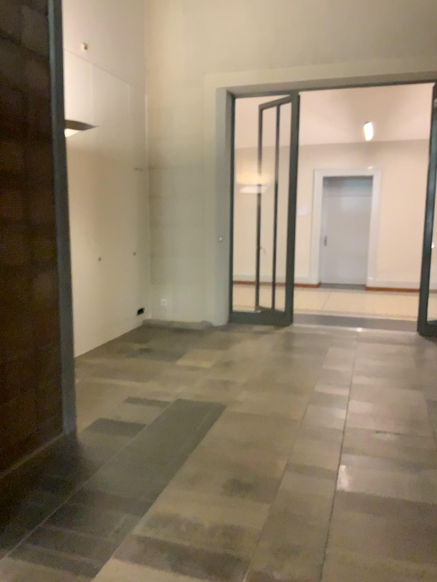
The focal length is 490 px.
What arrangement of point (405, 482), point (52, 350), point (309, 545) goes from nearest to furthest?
point (309, 545), point (405, 482), point (52, 350)

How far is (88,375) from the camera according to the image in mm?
4574

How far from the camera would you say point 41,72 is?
2.90m

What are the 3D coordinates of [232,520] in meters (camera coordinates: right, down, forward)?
(0.07, 1.18, 2.44)

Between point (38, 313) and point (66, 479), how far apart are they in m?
0.99

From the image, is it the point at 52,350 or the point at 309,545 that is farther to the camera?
the point at 52,350

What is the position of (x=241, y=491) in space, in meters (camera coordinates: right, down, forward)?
(0.13, 1.14, 2.70)

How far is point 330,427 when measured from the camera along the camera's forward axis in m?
3.54

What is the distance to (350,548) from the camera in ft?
7.40

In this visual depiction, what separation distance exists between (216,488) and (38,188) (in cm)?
204

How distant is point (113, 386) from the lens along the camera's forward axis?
4301mm

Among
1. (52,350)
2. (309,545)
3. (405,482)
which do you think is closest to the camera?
(309,545)

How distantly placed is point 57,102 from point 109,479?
2291 millimetres

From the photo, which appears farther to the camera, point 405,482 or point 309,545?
point 405,482

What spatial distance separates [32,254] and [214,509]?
1.78m

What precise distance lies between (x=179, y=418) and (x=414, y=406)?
187 centimetres

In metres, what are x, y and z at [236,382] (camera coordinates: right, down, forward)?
(0.17, 0.89, 4.47)

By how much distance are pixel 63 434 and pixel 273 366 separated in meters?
2.30

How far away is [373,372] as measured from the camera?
4746 millimetres

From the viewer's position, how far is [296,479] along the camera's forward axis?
283cm

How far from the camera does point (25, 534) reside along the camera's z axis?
92.3 inches

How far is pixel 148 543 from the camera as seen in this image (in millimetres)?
2271
